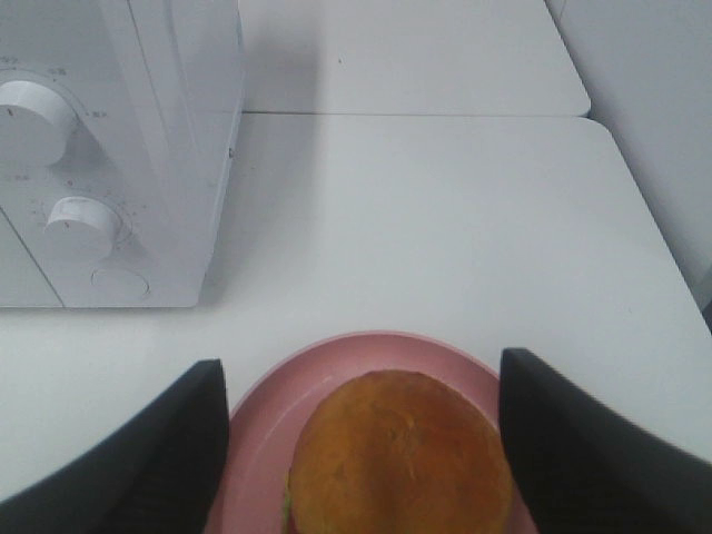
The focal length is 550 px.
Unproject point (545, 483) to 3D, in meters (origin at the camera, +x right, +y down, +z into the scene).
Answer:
(0.033, 0.041, 0.096)

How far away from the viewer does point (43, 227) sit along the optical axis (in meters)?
0.327

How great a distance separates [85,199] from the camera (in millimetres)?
308

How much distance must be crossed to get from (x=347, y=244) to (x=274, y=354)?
115 mm

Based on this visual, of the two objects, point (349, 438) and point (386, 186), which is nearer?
point (349, 438)

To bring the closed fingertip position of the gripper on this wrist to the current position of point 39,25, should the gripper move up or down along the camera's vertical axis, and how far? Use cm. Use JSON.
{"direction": "up", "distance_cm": 13.1}

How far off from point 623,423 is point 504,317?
0.344 metres

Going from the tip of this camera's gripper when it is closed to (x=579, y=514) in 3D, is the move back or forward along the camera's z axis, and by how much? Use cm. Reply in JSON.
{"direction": "back", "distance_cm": 3.2}

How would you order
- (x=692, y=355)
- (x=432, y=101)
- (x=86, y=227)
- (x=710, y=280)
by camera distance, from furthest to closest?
(x=432, y=101) > (x=710, y=280) > (x=692, y=355) > (x=86, y=227)

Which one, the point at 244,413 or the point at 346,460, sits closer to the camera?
the point at 346,460

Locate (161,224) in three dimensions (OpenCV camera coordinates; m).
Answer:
(-0.114, -0.013, 0.327)

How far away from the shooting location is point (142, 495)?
0.072 metres

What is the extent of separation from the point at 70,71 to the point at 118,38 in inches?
1.04

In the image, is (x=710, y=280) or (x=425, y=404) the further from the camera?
(x=710, y=280)

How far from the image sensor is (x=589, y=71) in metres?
0.632

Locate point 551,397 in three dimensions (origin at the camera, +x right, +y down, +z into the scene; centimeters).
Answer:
(3.2, 2.5, 9.3)

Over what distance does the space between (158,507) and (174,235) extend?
27.3cm

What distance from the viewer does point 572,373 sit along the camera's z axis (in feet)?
1.282

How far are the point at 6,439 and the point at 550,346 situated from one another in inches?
14.41

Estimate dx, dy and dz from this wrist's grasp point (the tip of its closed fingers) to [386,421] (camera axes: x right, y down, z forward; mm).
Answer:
(9, 43, 144)

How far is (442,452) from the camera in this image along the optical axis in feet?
0.816

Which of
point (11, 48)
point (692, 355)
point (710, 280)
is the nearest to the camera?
point (11, 48)

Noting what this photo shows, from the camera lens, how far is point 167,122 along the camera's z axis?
0.317m

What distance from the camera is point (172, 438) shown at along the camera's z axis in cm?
8.4

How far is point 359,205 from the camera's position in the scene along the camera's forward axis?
19.27 inches

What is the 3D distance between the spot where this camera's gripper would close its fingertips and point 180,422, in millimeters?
44

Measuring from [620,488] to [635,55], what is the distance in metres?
0.566
